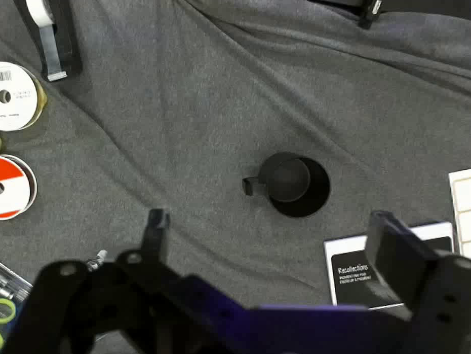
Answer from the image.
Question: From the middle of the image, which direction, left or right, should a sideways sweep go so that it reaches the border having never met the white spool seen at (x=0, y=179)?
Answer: right

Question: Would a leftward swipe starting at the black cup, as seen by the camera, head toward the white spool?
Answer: yes

